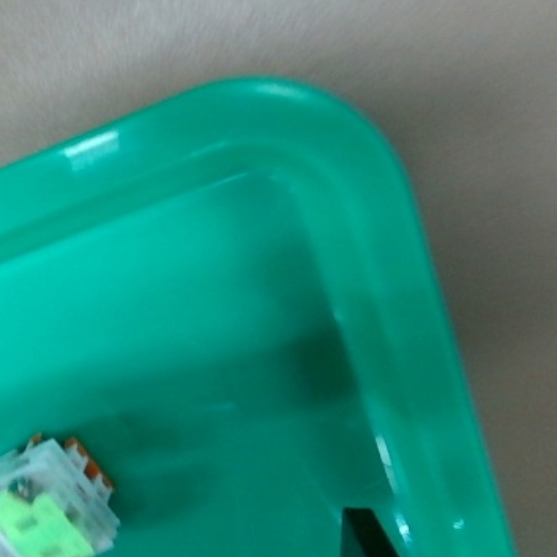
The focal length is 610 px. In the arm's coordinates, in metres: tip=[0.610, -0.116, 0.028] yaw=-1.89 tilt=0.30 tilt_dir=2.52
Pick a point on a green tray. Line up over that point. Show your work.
Green tray: pixel (194, 287)
Going straight down, the gripper lands at: (180, 443)
Error right in the picture ~ 0.006 m
Error up in the picture ~ 0.054 m
Picture right, in the arm's axes = (cos(yaw), sin(yaw)) = (cos(-1.89), sin(-1.89)) = (-0.314, -0.949)
Picture up, in the arm's axes = (-sin(yaw), cos(yaw)) = (0.949, -0.314)
Move = error right * picture right + error up * picture up = 0.006 * (-0.314, -0.949) + 0.054 * (0.949, -0.314) = (0.049, -0.023) m
Goal = tip + move = (0.610, -0.116) + (0.049, -0.023) = (0.659, -0.139) m
Distance to move = sqrt(0.049**2 + (-0.023)**2) = 0.054 m
Lined up already (within 0.02 m)? 0.054 >= 0.02, so no
